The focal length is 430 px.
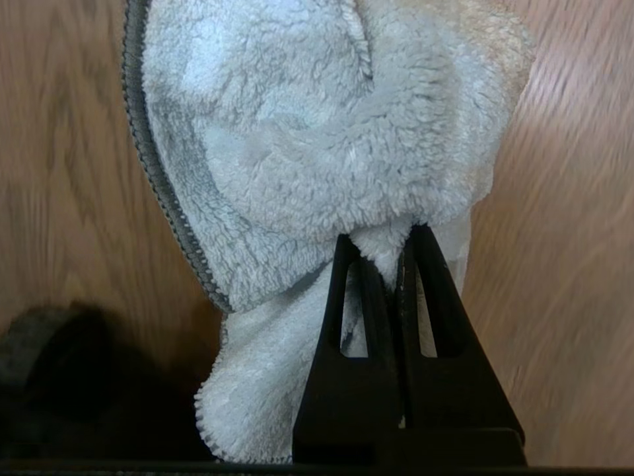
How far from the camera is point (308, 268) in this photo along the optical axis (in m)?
0.116

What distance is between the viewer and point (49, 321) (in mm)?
468

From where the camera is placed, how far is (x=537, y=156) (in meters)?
0.361

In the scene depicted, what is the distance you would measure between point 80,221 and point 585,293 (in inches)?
21.36

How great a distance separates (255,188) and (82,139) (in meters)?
0.421

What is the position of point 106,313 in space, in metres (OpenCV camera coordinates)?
(-0.255, 0.092, 0.534)

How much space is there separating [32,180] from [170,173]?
1.513 feet

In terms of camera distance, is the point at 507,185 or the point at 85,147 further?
the point at 85,147

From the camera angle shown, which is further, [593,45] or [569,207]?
[569,207]

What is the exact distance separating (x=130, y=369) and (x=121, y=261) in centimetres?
15.3

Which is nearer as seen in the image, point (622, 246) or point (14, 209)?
point (622, 246)

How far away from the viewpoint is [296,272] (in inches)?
4.57

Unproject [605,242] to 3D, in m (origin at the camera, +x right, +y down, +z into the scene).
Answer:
(0.276, 0.005, 0.380)

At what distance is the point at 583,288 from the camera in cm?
40.2

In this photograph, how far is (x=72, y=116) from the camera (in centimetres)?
43.6

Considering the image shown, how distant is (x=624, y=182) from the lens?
35.5 centimetres

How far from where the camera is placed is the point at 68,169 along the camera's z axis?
0.462 m
